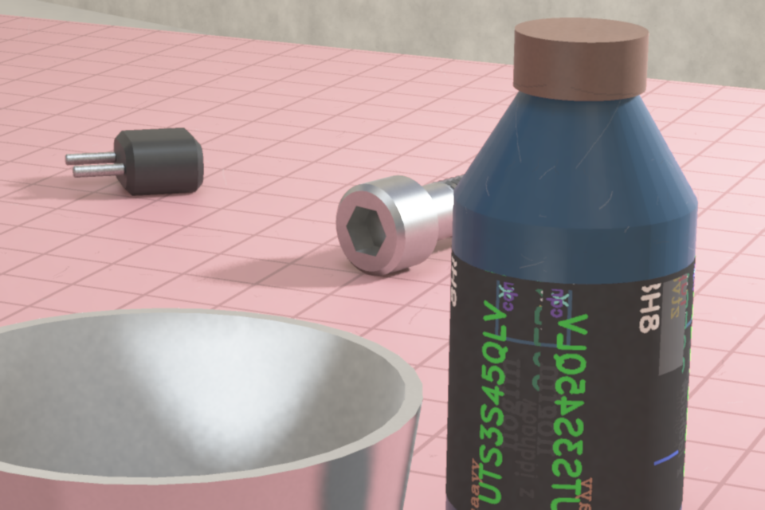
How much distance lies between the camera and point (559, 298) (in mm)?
521

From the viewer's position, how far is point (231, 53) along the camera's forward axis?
114.3 centimetres

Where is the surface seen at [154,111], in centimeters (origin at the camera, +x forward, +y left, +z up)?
(101.8, 9.8, 6.1)

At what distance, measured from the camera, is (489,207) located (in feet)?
1.73

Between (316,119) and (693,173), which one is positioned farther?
(316,119)

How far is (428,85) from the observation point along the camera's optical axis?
107.9 cm

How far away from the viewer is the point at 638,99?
53.2 cm

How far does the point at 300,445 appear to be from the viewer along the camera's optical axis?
0.44 metres

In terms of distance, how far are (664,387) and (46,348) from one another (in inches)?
6.26

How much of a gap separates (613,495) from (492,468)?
0.03 meters

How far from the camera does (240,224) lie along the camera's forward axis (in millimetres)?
846

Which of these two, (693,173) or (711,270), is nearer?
(711,270)

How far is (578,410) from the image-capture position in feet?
1.73

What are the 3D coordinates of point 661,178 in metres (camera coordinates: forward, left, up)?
(0.527, -0.062, 0.017)

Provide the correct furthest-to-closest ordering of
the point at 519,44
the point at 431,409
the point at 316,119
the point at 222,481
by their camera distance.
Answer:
the point at 316,119, the point at 431,409, the point at 519,44, the point at 222,481

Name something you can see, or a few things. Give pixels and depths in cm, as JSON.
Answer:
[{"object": "bolt", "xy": [394, 222], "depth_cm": 77.3}, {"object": "charger", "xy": [147, 162], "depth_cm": 87.3}]

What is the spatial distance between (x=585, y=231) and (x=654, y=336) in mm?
31

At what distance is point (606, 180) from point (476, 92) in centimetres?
55.1
